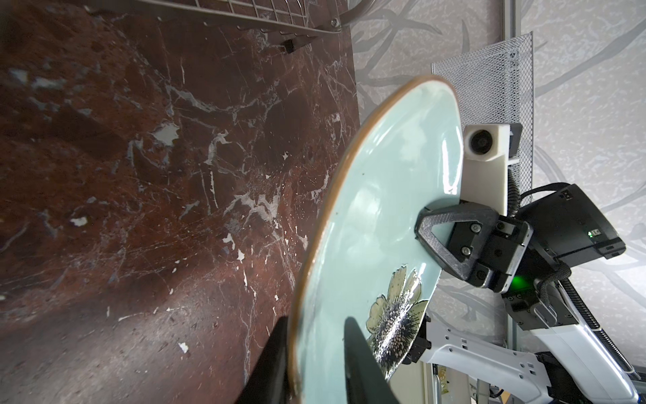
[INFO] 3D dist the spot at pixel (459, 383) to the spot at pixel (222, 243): 0.979 m
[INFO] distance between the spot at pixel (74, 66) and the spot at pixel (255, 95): 0.158 m
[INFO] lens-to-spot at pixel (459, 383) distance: 0.786 m
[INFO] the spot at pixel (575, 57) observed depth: 0.499 m
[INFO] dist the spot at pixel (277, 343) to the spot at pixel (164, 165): 0.162 m
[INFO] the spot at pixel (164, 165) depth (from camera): 0.175 m
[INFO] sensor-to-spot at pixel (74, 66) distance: 0.133 m
